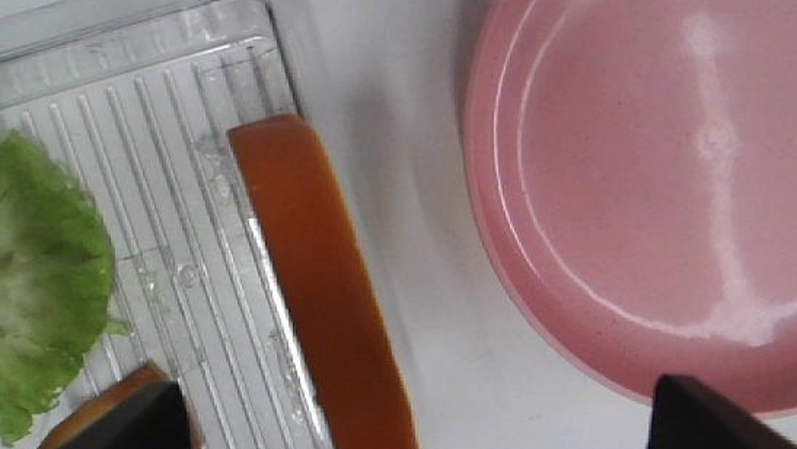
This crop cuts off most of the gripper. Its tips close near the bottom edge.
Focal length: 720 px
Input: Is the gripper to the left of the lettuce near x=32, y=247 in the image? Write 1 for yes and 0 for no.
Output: 0
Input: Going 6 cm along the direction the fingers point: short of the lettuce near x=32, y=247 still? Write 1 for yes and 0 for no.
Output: 1
